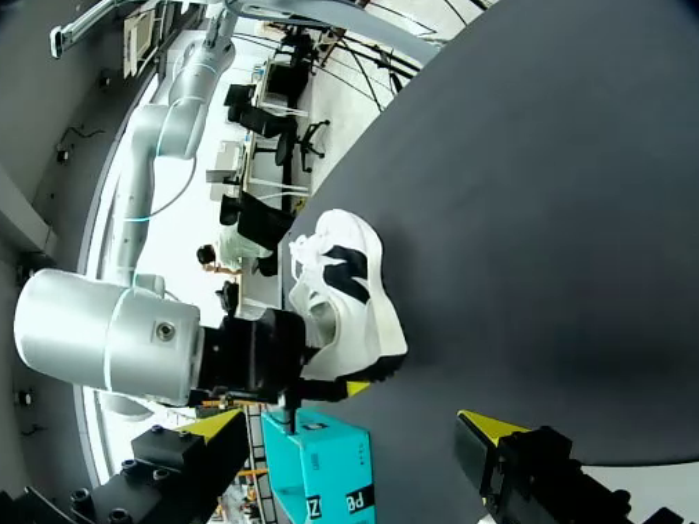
> Hey, can you tell me if the shoe located at (344,306) is narrower than 0.2 m?
yes
> which direction in depth does the shoe located at (344,306) travel to get to the teal box located at (319,465): farther from the camera or closer to it?
farther
> Tell me whether the teal box located at (319,465) needs to go down or up in the image to reach the shoe located at (344,306).
up
